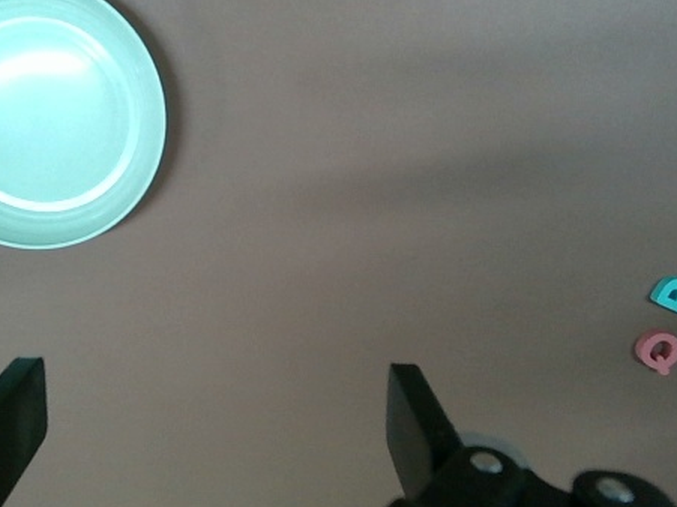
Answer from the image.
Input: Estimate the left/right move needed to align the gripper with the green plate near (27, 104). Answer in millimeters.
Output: 159 millimetres to the left
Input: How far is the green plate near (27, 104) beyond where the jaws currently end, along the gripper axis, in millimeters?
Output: About 278 millimetres
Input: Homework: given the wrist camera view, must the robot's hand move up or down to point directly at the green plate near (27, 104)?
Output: Up
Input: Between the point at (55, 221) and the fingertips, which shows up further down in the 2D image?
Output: The fingertips
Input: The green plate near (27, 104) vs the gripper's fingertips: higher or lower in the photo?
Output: Higher
